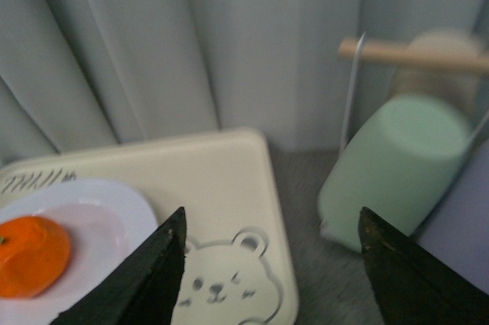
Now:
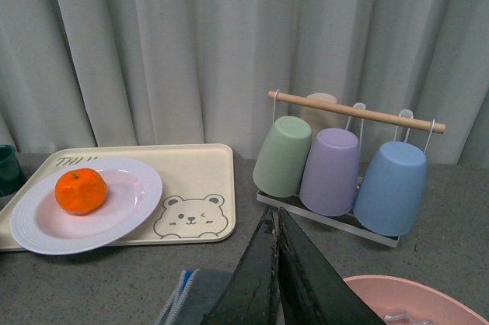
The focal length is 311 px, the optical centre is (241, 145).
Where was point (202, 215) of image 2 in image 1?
[234, 279]
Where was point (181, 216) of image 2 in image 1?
[198, 283]
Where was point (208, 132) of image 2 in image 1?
[224, 112]
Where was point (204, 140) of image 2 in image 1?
[219, 125]
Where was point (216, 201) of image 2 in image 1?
[254, 245]
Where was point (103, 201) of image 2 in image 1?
[64, 266]
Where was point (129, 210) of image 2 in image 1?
hidden
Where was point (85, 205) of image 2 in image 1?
[30, 287]
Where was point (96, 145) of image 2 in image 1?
[56, 152]
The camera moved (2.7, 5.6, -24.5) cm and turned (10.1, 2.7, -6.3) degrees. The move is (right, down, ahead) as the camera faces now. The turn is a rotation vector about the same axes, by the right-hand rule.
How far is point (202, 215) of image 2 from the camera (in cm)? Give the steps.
In image 1: (234, 279)
Lens distortion: small
Without the rotation = (234, 279) rotated by (-10.1, -2.7, 6.3) degrees = (198, 348)
Shift in y = 348 - 215 = 133 px
Pixels from centre = 348 - 145 = 203 px
Depth = (focal length × move down - pixels from centre × move ahead) / shift = (311 × 5.6 - 203 × (-24.5)) / 133 = (1741.6 - (-4973.5)) / 133 = 6715.1 / 133 = 50.5 cm
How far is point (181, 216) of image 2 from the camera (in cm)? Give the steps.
In image 1: (198, 283)
Lens distortion: small
Without the rotation = (198, 283) rotated by (-10.1, -2.7, 6.3) degrees = (158, 349)
Shift in y = 349 - 216 = 133 px
Pixels from centre = 349 - 145 = 204 px
Depth = (focal length × move down - pixels from centre × move ahead) / shift = (311 × 5.6 - 204 × (-24.5)) / 133 = (1741.6 - (-4998)) / 133 = 6739.6 / 133 = 50.7 cm
